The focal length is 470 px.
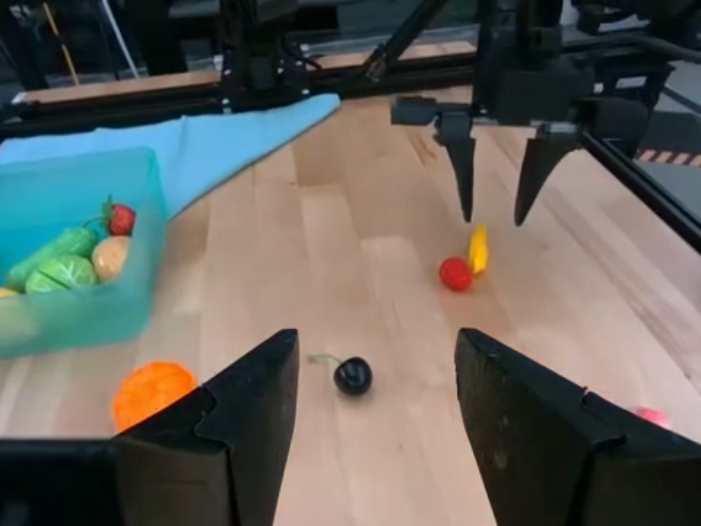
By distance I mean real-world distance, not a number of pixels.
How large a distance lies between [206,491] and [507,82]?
339 millimetres

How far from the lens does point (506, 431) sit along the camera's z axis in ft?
0.267

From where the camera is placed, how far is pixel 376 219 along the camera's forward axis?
0.454m

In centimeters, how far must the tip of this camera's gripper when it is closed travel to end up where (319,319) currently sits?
25.7

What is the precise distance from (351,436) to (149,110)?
0.533 meters

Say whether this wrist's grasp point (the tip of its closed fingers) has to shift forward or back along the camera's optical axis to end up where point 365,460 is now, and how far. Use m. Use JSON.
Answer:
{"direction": "forward", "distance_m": 0.171}

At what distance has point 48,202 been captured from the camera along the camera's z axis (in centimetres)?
45.4

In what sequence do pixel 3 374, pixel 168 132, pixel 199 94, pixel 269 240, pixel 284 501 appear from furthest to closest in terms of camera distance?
pixel 199 94
pixel 168 132
pixel 269 240
pixel 3 374
pixel 284 501

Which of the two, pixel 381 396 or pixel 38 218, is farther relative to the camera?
pixel 38 218

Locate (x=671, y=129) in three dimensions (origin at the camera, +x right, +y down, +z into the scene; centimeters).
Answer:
(140.2, -58.4, 209.5)

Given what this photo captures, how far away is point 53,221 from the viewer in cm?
46.2

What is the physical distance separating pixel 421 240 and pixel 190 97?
41.7 cm

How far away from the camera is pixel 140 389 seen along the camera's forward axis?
0.276 meters

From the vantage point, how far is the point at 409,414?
30.3cm

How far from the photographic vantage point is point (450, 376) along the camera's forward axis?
32.2 cm

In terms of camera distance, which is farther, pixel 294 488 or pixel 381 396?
pixel 381 396

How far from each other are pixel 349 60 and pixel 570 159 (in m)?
0.363

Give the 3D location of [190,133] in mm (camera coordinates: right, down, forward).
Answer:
(-200, -161, 586)

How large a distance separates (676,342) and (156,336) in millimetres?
379

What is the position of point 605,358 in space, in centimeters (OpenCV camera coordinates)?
(17.5, 6.6, 32.8)

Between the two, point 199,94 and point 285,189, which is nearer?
point 285,189

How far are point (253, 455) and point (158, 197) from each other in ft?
1.328

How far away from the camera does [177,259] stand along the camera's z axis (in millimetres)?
421

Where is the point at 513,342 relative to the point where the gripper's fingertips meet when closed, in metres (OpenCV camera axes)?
(0.109, 0.037, 0.231)

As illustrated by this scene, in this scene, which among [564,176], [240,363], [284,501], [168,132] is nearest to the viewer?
[240,363]

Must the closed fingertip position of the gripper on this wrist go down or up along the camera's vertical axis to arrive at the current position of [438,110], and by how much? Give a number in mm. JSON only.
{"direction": "up", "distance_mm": 136}

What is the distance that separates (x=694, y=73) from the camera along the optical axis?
8.457 feet
